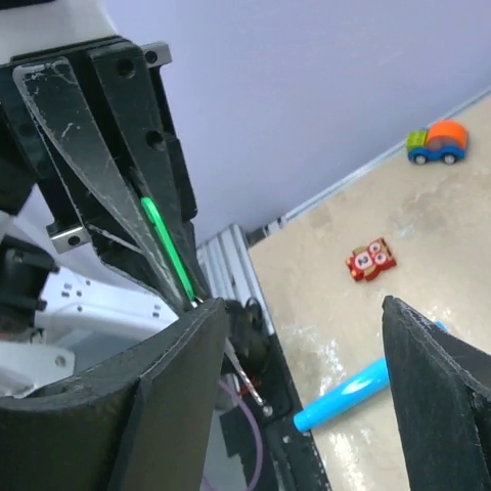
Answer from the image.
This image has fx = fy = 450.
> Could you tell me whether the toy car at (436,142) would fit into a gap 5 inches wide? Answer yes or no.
yes
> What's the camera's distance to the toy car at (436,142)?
about 28.3 inches
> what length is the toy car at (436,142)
about 3.8 inches
